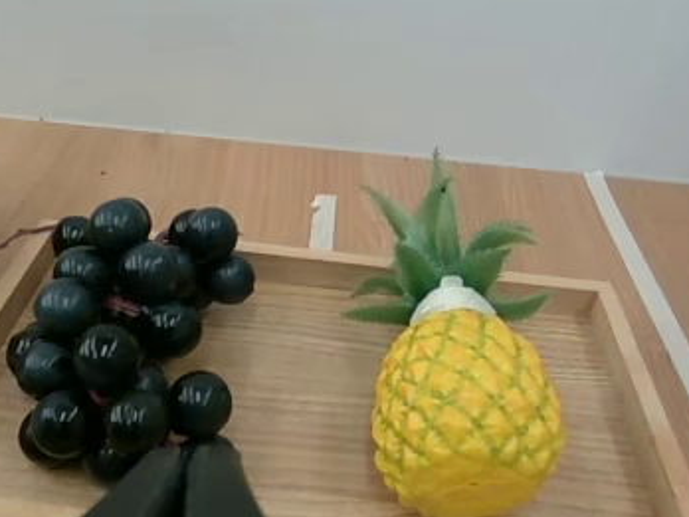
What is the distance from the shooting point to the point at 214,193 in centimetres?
42.9

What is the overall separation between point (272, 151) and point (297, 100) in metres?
0.035

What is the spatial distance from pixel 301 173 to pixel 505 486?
27.0cm

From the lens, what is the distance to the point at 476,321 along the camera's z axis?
25.6cm

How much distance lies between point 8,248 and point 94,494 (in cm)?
16.8

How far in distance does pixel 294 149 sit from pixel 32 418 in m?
0.285

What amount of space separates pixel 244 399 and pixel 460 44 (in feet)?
0.861

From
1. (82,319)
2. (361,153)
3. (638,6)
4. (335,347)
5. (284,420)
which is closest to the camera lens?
(82,319)

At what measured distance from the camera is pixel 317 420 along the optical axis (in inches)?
11.27

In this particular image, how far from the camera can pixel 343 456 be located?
0.897 feet

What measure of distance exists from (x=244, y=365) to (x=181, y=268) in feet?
0.163

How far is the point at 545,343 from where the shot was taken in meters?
0.337

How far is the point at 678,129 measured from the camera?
478mm

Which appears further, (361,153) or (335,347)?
(361,153)

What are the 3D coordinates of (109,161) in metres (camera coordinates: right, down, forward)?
(-0.140, -0.058, 0.449)

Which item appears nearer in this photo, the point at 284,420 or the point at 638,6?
the point at 284,420

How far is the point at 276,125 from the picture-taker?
0.482 metres

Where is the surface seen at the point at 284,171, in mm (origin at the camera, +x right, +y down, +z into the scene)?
(-37, -52, 459)

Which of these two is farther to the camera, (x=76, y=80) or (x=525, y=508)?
(x=76, y=80)

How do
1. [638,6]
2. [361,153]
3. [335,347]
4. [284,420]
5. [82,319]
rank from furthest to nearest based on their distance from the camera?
1. [361,153]
2. [638,6]
3. [335,347]
4. [284,420]
5. [82,319]

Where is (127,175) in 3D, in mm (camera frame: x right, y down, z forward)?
(-126, -48, 437)

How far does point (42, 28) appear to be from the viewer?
1.480ft

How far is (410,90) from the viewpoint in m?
0.468
